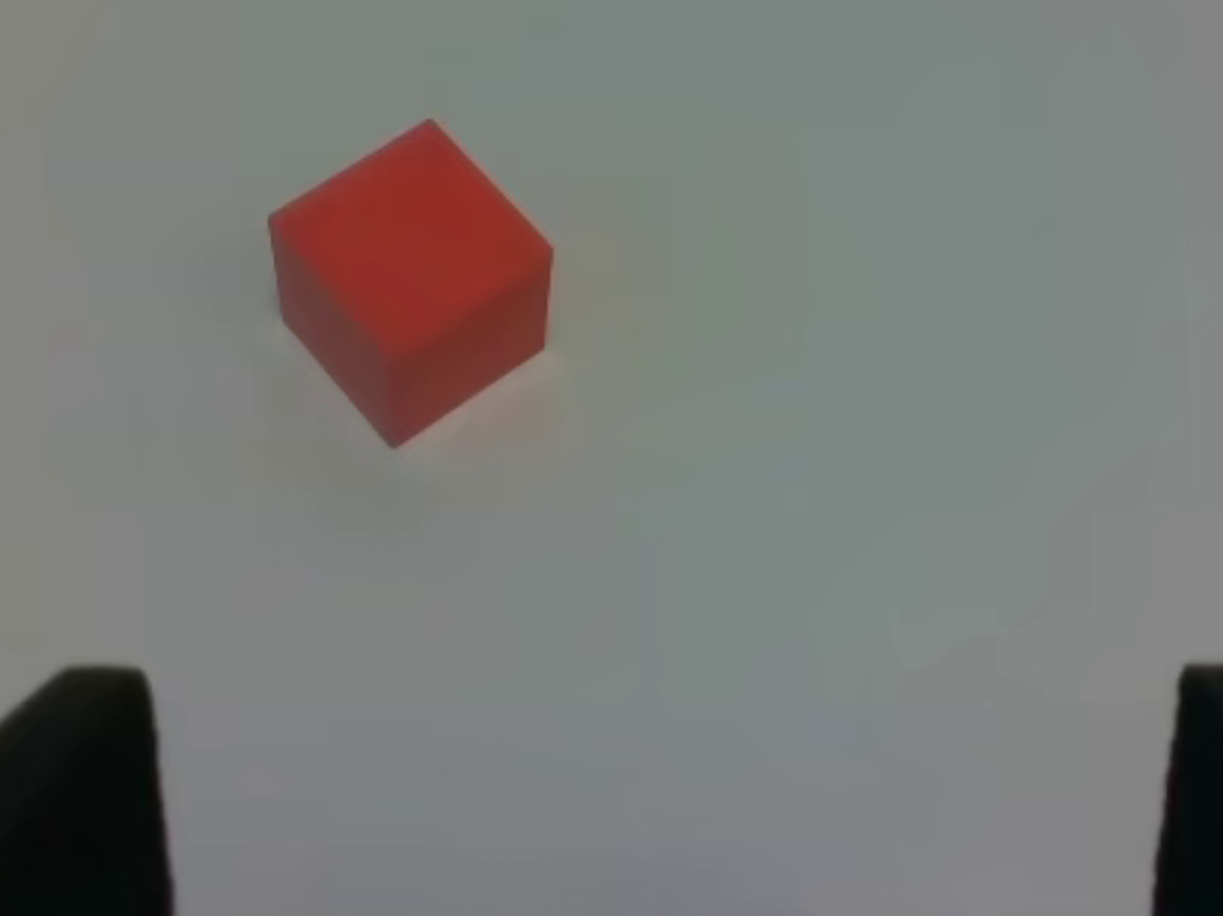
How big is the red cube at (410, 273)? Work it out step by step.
True span ≈ 5.0 cm
Endpoints: (342, 173), (486, 384)
Span in the image = √((486 − 342)² + (384 − 173)²) = 255 px
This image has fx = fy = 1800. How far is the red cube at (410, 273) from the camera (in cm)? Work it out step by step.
Depth = focal length × true span / span in the image = 1800 × 5.0 / 255 = 35.3 cm
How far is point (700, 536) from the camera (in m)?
0.348
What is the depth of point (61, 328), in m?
0.361
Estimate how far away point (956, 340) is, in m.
0.377
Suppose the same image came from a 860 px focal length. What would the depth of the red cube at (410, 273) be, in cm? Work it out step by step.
Depth = focal length × true span / span in the image = 860 × 5.0 / 255 = 16.9 cm
